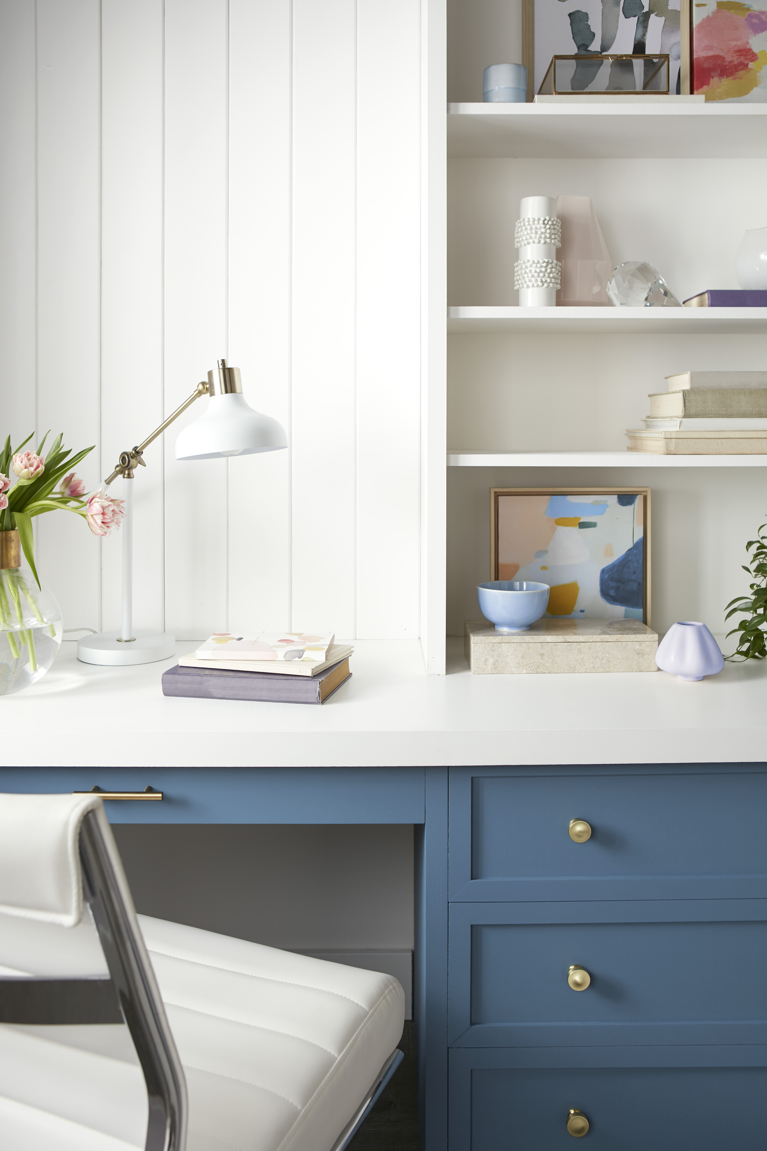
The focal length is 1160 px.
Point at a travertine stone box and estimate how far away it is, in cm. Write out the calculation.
Location: (560, 647)
Edges: (464, 647), (657, 645)
Size in pixels = sqrt((657 - 464)^2 + (647 - 645)^2) = 193 px
Actual size ≈ 29.5 cm
Distance = focal length * actual size / size in pixels = 1160 * 29.5 / 193 = 177.3 cm
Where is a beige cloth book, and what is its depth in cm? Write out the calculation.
Location: (270, 664)
Edges: (181, 667), (353, 650)
Size in pixels = sqrt((353 - 181)^2 + (667 - 650)^2) = 173 px
Actual size ≈ 24.7 cm
Distance = focal length * actual size / size in pixels = 1160 * 24.7 / 173 = 165.6 cm
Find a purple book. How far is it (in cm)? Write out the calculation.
Location: (254, 684)
Edges: (162, 684), (344, 681)
Size in pixels = sqrt((344 - 162)^2 + (684 - 681)^2) = 182 px
Actual size ≈ 25.8 cm
Distance = focal length * actual size / size in pixels = 1160 * 25.8 / 182 = 164.4 cm
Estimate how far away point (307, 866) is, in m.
2.075
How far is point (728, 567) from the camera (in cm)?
200.9
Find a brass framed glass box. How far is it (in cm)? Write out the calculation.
Location: (607, 75)
Edges: (543, 78), (668, 73)
Size in pixels = sqrt((668 - 543)^2 + (78 - 73)^2) = 125 px
Actual size ≈ 19.4 cm
Distance = focal length * actual size / size in pixels = 1160 * 19.4 / 125 = 180.0 cm
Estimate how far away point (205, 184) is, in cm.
195.3
